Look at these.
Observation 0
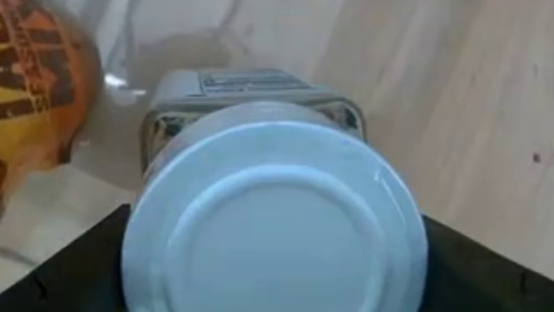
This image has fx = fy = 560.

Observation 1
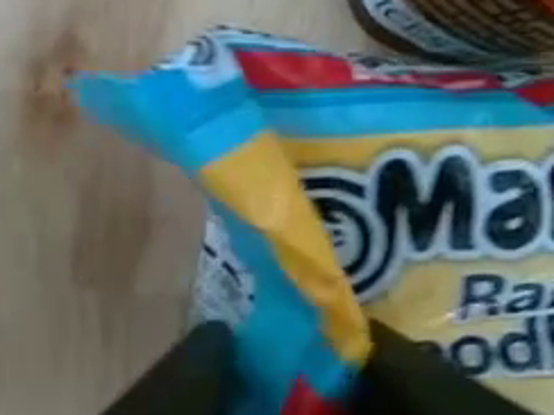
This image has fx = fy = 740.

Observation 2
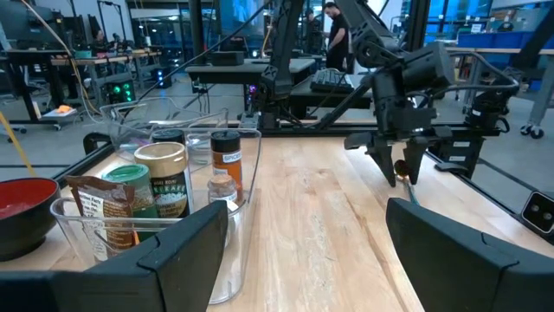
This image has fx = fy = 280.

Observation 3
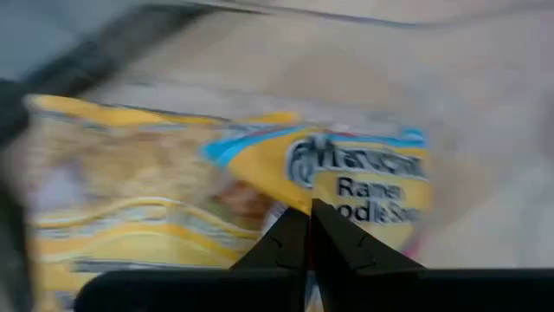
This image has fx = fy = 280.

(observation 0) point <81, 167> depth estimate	0.19 m.
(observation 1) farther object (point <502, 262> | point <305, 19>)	Point <305, 19>.
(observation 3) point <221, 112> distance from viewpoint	0.19 m.
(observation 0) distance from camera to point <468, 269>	0.08 m.
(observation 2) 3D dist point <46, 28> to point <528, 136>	6.02 m.
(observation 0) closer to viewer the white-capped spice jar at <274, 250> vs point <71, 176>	The white-capped spice jar at <274, 250>.
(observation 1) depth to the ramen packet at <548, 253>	0.10 m.
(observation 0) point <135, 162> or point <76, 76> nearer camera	Point <76, 76>.
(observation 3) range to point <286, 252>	0.06 m.
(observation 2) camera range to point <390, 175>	0.49 m.
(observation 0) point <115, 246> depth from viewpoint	0.08 m.
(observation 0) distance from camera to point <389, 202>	0.08 m.
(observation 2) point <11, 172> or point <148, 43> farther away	Point <148, 43>.
